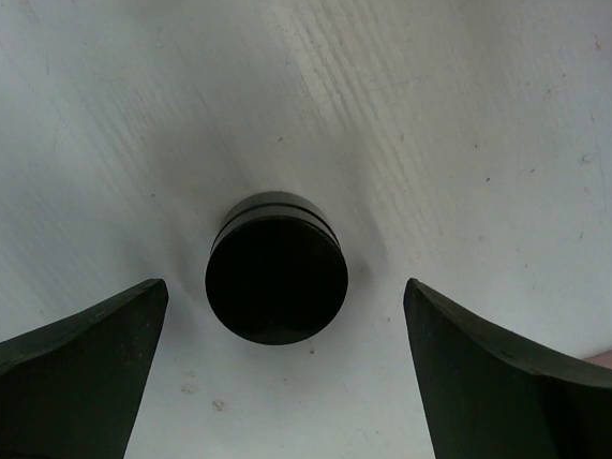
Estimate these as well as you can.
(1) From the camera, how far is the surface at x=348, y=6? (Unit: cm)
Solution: Roughly 13.6cm from the viewpoint.
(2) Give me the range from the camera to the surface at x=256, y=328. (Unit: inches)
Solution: That's 5.3in.
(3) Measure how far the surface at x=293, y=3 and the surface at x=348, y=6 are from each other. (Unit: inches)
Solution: roughly 0.7in
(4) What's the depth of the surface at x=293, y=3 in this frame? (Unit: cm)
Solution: Approximately 13.5cm.
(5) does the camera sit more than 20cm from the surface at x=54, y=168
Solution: Nope
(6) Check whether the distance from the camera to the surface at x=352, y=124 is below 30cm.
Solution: Yep
